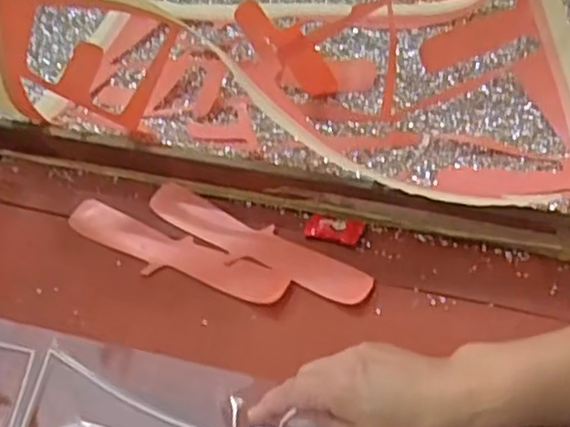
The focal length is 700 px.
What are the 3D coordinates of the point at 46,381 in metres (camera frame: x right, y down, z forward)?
(-0.171, 0.121, 0.532)

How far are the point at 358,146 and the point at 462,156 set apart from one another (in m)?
0.098

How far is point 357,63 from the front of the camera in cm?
74.3

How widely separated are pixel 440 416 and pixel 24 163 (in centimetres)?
50.9

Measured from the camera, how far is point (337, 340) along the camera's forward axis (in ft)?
1.744

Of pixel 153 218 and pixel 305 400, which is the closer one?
pixel 305 400

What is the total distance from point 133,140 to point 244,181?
123 mm

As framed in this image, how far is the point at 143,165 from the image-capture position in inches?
26.79

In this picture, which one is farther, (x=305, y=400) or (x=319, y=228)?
(x=319, y=228)

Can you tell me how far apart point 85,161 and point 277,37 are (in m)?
0.232

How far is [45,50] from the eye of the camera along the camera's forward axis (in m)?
0.867

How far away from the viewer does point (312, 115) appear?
0.712 meters

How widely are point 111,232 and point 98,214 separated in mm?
27

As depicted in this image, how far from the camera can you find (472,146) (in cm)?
64.4

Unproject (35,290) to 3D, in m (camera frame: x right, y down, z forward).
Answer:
(-0.205, 0.063, 0.603)

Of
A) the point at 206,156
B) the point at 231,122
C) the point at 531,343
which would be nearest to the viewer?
the point at 531,343

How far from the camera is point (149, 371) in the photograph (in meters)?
0.523

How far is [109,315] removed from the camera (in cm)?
57.9

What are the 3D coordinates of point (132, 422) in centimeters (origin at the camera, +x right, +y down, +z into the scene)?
(-10.4, 14.3, 50.4)

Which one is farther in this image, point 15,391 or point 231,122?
point 231,122

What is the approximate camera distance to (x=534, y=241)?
54.3 centimetres

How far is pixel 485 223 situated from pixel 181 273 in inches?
10.02

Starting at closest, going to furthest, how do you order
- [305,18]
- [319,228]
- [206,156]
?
[319,228], [206,156], [305,18]
